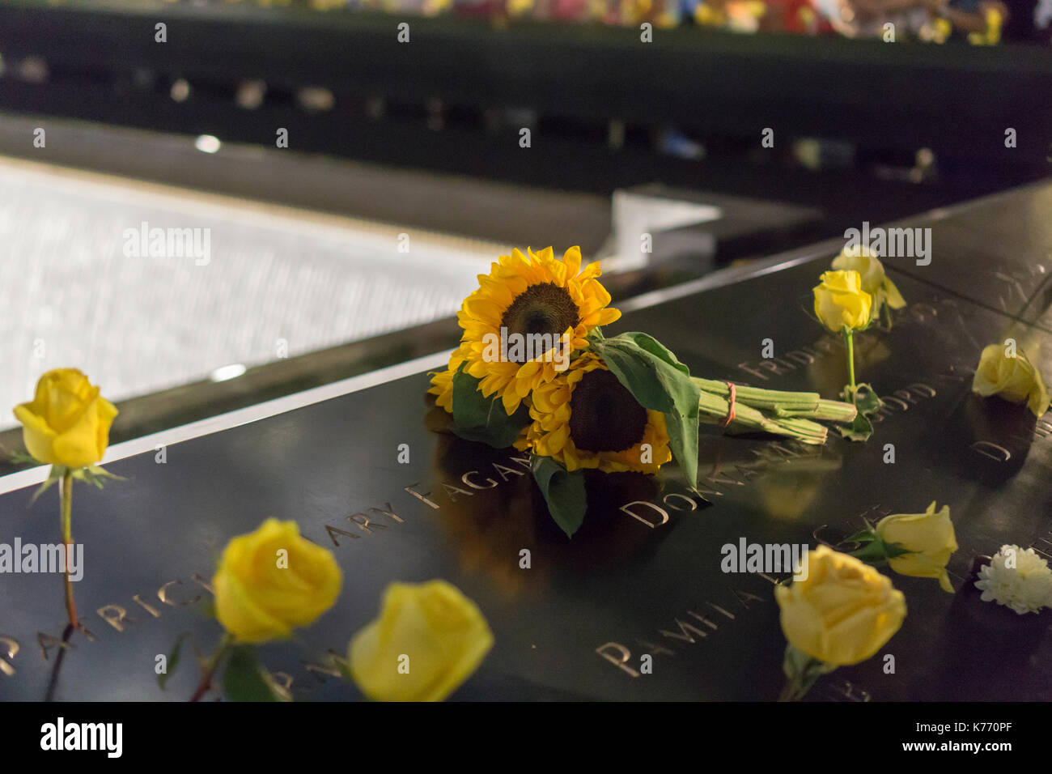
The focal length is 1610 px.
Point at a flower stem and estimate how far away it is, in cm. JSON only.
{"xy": [67, 542], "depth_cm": 104.2}
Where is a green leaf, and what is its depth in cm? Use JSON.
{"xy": [658, 389], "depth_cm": 119.2}
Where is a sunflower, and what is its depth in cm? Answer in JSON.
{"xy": [532, 317], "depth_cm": 123.7}
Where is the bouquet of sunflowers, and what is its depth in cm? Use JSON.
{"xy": [592, 384], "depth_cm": 123.7}
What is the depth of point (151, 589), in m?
1.134
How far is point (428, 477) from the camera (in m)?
1.307
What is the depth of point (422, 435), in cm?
138.0
